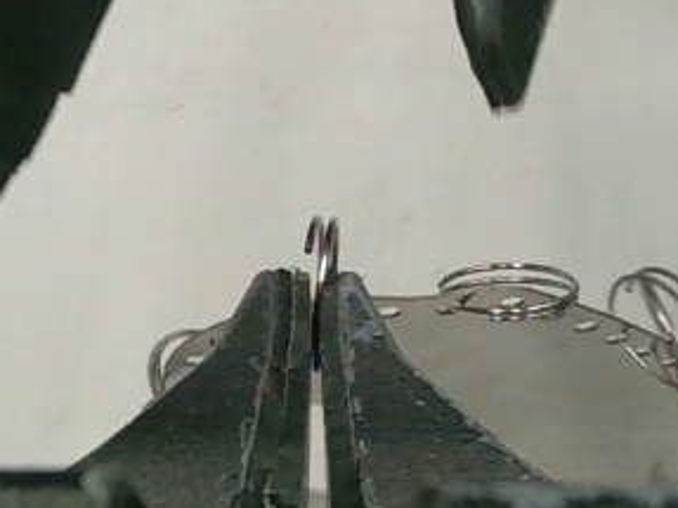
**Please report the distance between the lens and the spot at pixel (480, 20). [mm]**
127 mm

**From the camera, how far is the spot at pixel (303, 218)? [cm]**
60 cm

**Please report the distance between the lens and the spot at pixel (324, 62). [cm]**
65 cm

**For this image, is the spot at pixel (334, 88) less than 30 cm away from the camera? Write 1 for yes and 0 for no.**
0

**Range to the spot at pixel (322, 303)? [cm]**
13 cm

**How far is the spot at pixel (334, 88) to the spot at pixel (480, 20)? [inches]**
20 in

